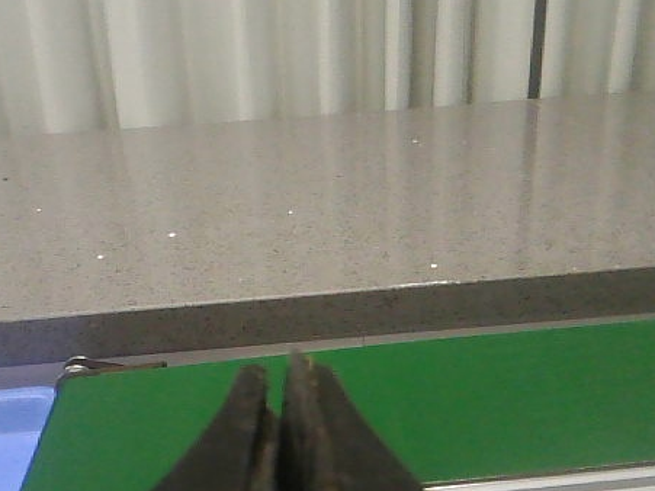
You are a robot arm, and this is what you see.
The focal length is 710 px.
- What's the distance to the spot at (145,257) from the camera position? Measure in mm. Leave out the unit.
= 646
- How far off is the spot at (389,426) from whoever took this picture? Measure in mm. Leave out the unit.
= 446
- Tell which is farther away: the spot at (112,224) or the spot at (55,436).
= spot at (112,224)
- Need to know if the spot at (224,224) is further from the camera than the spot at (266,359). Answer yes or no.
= yes
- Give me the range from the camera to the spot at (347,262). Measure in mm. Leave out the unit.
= 619
